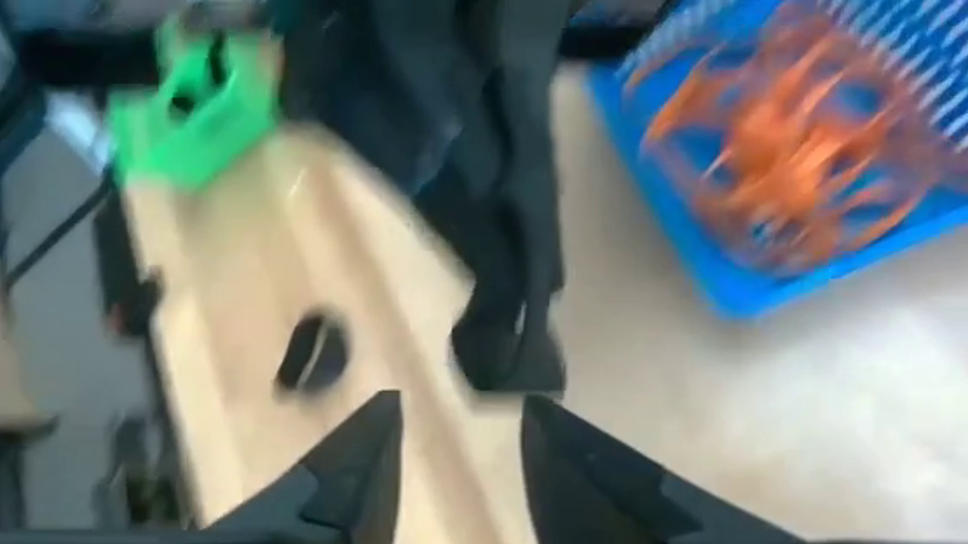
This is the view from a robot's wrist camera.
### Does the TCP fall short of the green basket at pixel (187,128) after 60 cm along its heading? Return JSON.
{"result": false}

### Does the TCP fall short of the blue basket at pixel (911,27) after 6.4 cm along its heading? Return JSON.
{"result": true}

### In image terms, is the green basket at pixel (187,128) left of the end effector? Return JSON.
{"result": true}

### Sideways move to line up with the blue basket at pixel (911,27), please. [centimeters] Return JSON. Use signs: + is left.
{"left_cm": -17.3}

